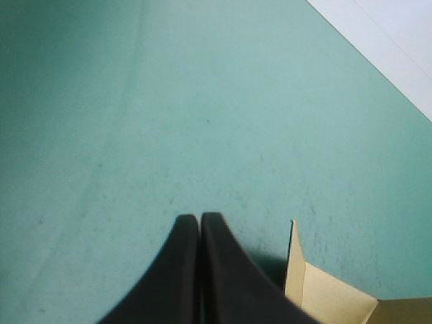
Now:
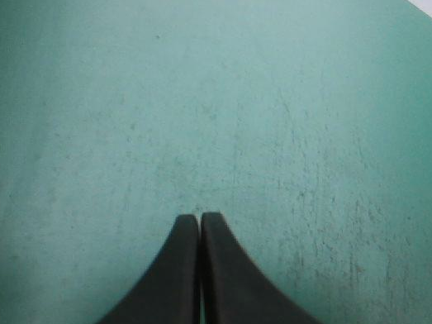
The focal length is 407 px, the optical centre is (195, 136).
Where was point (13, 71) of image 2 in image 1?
[80, 132]
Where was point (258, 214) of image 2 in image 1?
hidden
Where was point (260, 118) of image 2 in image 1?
[287, 214]
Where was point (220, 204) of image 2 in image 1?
hidden
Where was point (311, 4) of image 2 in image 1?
[348, 114]
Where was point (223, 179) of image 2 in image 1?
hidden
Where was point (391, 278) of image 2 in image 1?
out of view
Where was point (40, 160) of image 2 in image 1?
[84, 219]
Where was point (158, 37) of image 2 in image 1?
[208, 121]
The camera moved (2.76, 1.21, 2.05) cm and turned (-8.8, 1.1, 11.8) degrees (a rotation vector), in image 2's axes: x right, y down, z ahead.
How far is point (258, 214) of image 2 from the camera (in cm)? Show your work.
Same point in image 1: hidden, so can't triangulate
Depth ~ 34.0 cm
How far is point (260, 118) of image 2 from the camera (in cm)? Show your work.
Same point in image 1: (287, 214)
Lens distortion: small
Corrected for the turn = (287, 214) rotated by (8.8, -1.1, -11.8) degrees = (285, 132)
Parallax in x = 285 - 260 = 25 px
Pixels from centre = 285 - 195 = 90 px
Depth = (focal length * move right - pixels from centre * move ahead) / parallax = (407 * 2.76 - 90 * 2.05) / 25 = (1123.32 - 184.5) / 25 = 938.82 / 25 = 37.6 cm
